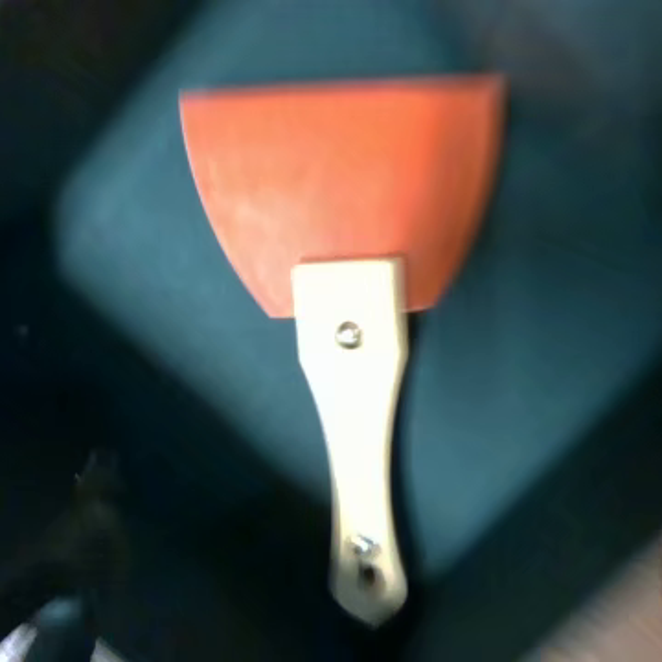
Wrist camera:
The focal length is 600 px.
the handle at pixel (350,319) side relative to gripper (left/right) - left
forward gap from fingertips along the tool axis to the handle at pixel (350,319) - 10 centimetres
